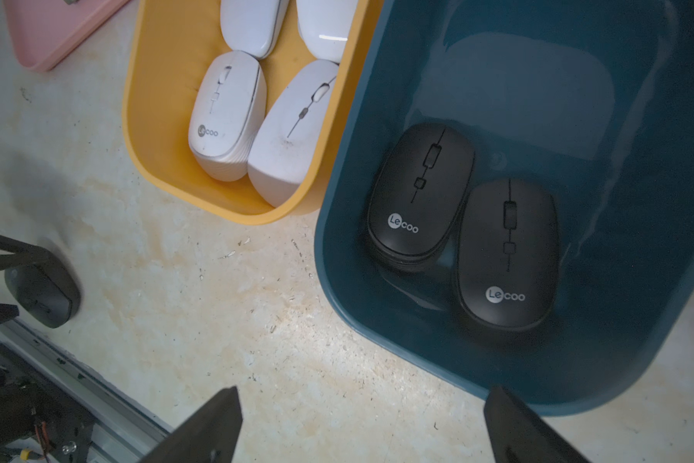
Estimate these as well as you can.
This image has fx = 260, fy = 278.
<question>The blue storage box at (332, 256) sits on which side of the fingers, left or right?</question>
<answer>left</answer>
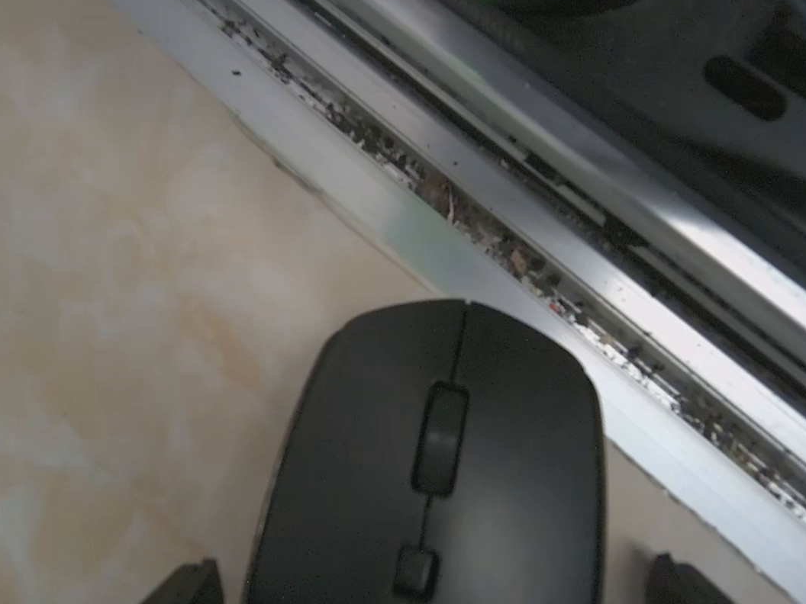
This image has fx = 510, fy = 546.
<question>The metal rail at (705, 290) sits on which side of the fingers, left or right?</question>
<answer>right</answer>
